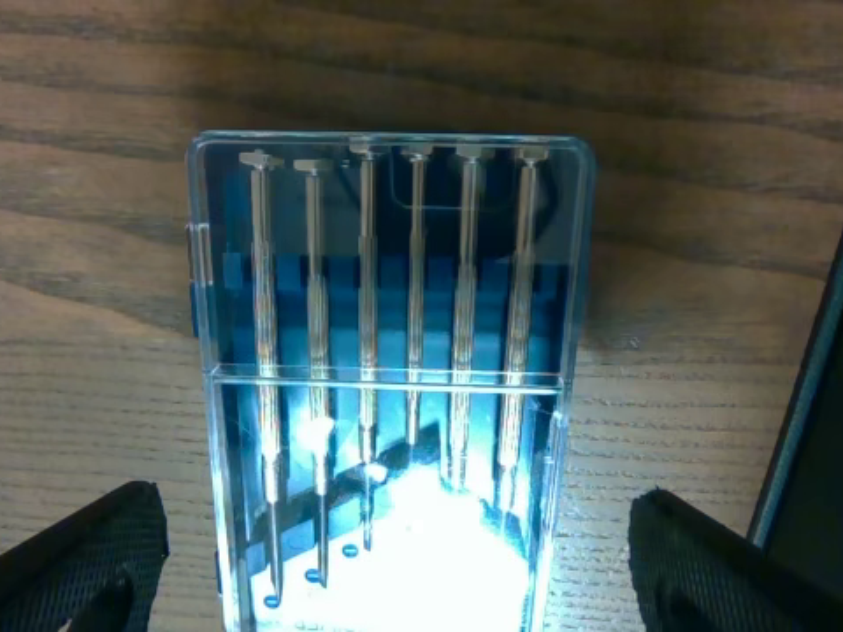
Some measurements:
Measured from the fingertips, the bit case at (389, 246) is 0.049 m away.
